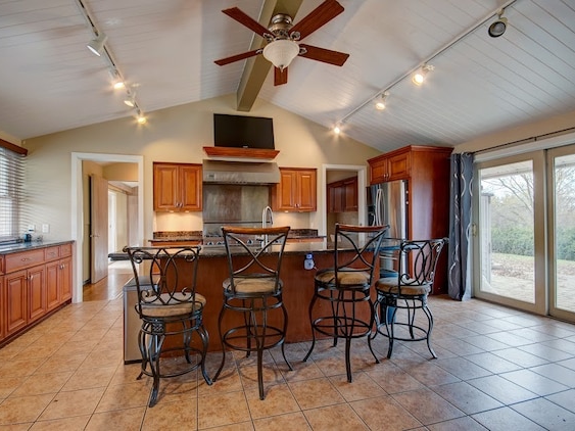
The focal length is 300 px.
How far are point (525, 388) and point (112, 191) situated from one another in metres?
9.08

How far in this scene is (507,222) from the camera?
429cm

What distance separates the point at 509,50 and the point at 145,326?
3.88 m

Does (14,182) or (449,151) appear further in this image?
(449,151)

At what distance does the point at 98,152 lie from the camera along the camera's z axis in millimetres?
4435

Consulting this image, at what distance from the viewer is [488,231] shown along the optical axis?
4.55 m

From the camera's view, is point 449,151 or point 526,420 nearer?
point 526,420

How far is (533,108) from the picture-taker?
3.50 metres

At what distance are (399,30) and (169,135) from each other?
361 cm

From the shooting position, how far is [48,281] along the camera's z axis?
3481mm

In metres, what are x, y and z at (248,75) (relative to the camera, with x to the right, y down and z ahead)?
(-0.52, -1.86, 3.94)

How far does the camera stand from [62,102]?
11.5 feet

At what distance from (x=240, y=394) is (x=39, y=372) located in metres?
1.65

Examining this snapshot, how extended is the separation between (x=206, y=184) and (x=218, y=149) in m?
0.73

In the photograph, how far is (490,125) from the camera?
4012 millimetres

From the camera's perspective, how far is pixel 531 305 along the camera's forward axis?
12.9 ft

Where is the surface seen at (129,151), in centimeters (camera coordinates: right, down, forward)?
(-252, -102, 462)

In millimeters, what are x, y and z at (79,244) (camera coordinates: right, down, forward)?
(-3100, 430, 4280)

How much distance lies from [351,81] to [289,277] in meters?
2.83

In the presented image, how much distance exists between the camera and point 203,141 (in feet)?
16.5

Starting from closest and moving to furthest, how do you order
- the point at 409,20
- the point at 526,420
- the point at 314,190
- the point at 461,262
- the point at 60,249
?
the point at 526,420, the point at 409,20, the point at 60,249, the point at 461,262, the point at 314,190

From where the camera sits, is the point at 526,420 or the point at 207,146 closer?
the point at 526,420

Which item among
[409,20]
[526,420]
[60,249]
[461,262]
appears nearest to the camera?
[526,420]
